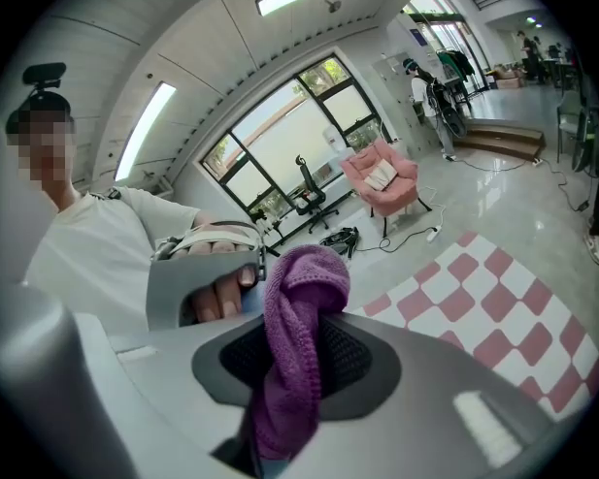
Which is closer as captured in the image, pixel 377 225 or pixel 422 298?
pixel 422 298

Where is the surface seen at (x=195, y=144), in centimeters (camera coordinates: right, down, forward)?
(-204.6, -186.3, 223.0)

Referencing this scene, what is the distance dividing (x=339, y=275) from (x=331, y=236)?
203.7cm

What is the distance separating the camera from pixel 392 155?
136.7 cm

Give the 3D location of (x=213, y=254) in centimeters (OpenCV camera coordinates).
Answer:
(-6.4, 1.1, 10.0)

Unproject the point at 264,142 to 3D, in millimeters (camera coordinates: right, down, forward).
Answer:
(-705, -1971, 2604)

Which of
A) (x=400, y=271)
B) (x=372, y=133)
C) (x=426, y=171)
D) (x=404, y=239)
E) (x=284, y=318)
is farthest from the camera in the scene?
(x=372, y=133)

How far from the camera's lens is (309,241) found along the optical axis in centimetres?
267.2

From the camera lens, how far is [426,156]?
6.442 feet

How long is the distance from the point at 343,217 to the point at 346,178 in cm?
89.8

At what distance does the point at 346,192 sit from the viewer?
2860mm

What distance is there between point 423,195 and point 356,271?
135.7 centimetres

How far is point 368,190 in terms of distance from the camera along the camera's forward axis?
1401mm

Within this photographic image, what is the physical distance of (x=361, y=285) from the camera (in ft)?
4.388

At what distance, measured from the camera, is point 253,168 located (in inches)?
111.90

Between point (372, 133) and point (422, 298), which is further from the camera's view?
point (372, 133)

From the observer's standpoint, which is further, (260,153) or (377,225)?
(260,153)

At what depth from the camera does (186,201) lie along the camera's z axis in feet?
9.398

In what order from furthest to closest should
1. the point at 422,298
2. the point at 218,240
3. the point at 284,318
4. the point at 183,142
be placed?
the point at 183,142
the point at 422,298
the point at 218,240
the point at 284,318

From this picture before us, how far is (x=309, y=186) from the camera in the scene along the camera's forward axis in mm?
2395

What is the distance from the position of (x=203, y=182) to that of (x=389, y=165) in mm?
3370

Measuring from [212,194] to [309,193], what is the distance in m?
2.096

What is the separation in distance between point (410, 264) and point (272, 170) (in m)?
2.887
